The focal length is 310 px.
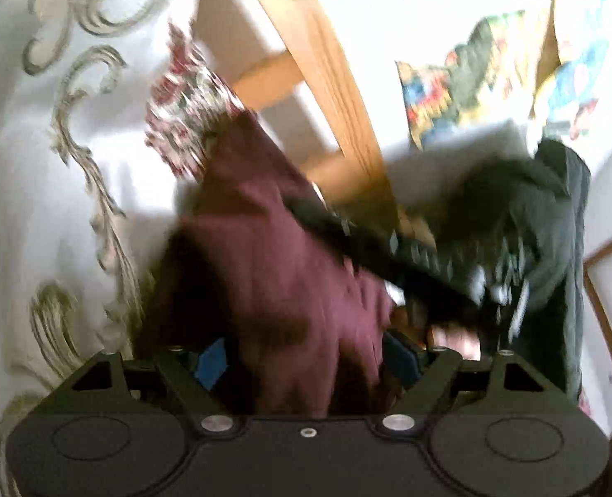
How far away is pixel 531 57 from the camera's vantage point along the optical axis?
423 millimetres

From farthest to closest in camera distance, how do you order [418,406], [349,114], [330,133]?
[330,133] → [349,114] → [418,406]

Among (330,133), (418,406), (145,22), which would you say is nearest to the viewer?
(418,406)

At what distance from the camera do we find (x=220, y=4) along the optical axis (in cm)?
21.0

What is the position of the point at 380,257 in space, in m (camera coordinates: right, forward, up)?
(0.051, 0.210, -0.006)

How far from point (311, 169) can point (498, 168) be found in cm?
32.8

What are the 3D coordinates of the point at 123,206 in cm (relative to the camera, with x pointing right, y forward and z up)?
(-9.4, 13.9, 2.2)

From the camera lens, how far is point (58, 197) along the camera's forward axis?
94 millimetres

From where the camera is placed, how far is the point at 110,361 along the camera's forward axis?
0.080 meters

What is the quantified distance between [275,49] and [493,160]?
446 millimetres

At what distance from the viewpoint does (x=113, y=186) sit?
134 millimetres

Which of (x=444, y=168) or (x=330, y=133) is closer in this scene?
(x=330, y=133)

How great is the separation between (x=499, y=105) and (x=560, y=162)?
18.6 cm

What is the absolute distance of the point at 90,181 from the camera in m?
0.116

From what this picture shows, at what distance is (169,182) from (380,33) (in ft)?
1.149

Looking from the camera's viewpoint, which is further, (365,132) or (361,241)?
(365,132)

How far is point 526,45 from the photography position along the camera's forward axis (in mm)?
394

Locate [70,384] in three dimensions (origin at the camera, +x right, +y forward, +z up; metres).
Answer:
(-0.068, 0.063, -0.038)

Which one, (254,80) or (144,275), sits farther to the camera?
(254,80)

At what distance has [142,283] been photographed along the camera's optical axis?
136 millimetres

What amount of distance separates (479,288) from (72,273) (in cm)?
23.0

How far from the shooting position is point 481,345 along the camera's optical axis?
0.204 metres

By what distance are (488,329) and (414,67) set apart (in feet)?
1.333
